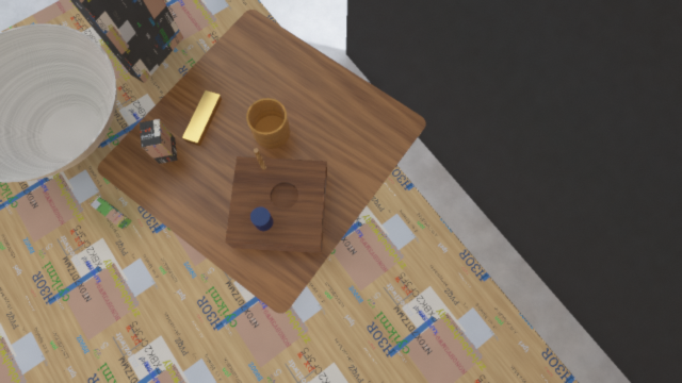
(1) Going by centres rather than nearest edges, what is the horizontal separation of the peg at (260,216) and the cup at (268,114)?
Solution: 14.5 cm.
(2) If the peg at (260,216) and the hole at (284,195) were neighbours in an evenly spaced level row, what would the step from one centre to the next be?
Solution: 4.3 cm.
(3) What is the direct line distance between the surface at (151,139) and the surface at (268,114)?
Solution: 16.2 cm.
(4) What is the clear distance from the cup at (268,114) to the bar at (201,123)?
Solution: 6.3 cm.
